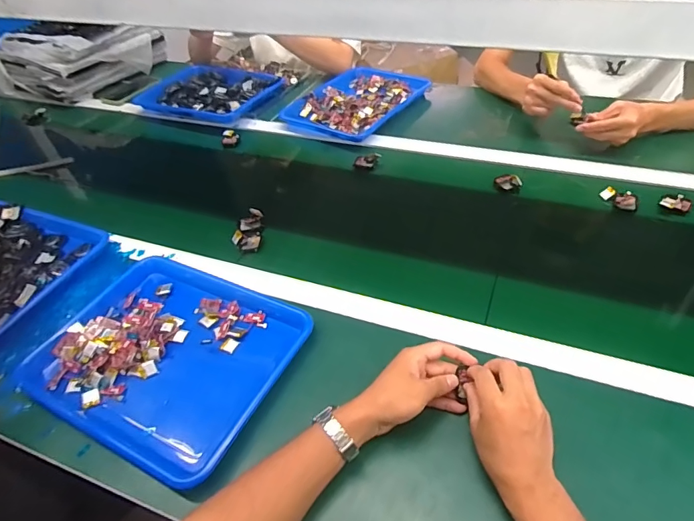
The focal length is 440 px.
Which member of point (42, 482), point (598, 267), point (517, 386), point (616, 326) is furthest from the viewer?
point (598, 267)

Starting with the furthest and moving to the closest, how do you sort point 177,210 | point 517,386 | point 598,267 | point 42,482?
point 177,210, point 598,267, point 42,482, point 517,386

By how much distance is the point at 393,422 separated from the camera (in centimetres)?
46.1

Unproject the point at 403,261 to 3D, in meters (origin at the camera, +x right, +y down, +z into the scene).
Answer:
(0.095, 0.002, 0.722)

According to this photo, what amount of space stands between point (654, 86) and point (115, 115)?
1411mm

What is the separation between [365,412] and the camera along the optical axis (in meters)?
0.459

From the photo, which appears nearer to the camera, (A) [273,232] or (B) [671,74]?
(A) [273,232]

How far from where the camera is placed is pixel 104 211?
4.620ft

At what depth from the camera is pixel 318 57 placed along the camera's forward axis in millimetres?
1119

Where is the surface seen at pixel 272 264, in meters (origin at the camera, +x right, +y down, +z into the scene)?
(-0.120, 0.006, 0.742)

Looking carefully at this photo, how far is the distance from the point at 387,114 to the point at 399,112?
46mm

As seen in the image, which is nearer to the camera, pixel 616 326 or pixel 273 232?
pixel 616 326

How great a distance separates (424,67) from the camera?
2.207 meters

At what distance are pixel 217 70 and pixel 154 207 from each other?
53.3cm

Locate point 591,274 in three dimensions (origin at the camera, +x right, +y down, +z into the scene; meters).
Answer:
(0.692, 0.039, 1.191)

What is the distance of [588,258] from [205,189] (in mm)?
1255

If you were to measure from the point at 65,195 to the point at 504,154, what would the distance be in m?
1.157

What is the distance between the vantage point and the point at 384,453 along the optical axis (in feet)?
1.604

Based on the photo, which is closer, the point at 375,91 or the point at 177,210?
the point at 375,91

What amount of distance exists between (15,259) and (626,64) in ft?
4.201

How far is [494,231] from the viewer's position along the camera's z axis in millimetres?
1226

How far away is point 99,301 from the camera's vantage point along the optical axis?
678 millimetres

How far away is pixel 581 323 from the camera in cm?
59.9
